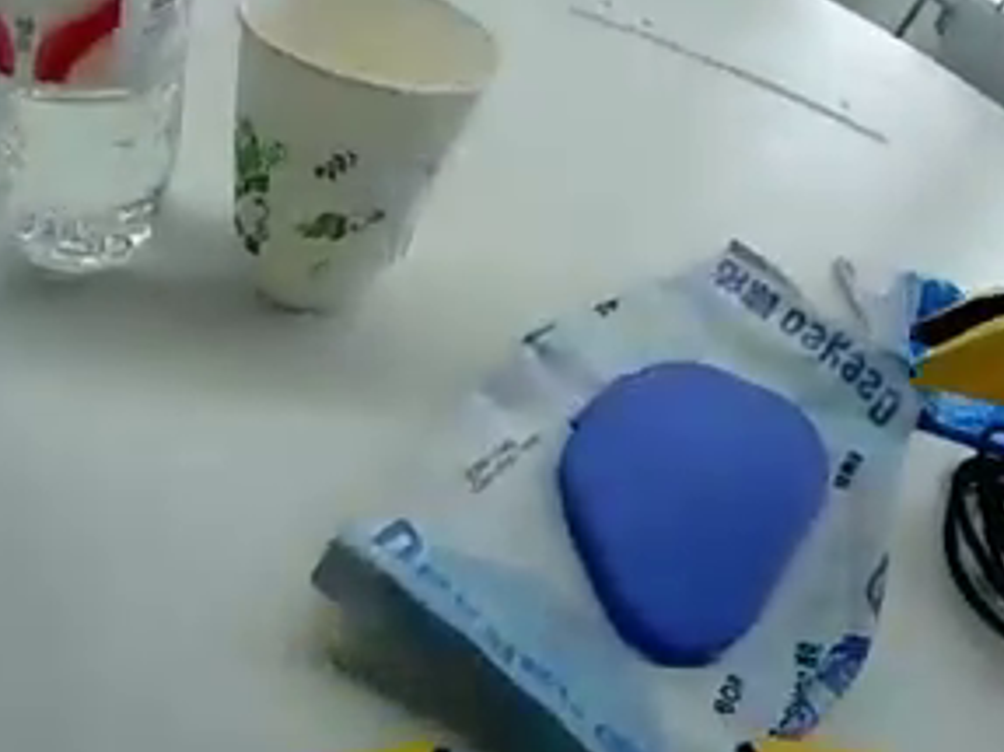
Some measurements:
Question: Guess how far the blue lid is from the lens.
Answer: The camera is 20.5 cm from the blue lid.

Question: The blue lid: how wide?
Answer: About 6.9 cm.

